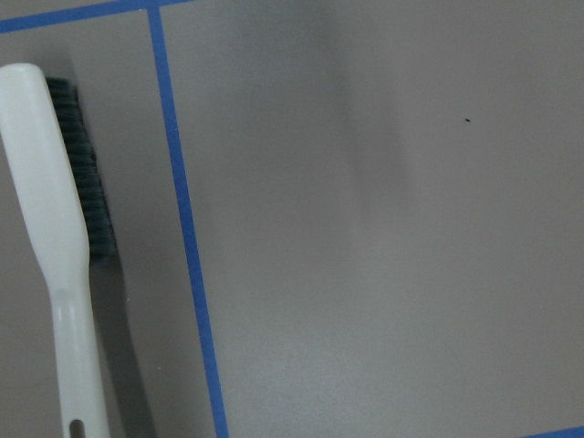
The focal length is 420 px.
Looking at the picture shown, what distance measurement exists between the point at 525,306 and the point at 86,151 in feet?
1.206

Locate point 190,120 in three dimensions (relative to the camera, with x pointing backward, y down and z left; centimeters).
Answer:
(-33.5, -7.7, 8.2)

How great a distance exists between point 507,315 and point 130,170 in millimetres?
324

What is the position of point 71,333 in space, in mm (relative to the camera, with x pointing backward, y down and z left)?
(-269, 74, 141)

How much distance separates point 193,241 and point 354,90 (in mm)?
175

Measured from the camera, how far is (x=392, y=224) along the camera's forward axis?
33.8 centimetres

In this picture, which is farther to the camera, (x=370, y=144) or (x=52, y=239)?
(x=370, y=144)

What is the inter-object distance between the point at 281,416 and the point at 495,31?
1.158ft

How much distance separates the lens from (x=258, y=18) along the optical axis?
33.5 centimetres

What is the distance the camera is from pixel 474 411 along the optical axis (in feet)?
1.115

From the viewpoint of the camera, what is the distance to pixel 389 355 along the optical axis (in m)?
0.339

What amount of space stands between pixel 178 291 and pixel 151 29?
0.686 feet

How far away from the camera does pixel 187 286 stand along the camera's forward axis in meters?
0.337

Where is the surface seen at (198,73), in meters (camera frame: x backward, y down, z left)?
(-0.335, -0.114, 0.075)

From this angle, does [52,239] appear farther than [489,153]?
No

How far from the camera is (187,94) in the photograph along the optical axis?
1.099 feet

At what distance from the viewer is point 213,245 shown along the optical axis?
0.337 m

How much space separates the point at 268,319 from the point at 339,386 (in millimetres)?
78

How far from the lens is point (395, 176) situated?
337mm

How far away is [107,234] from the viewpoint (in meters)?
0.327
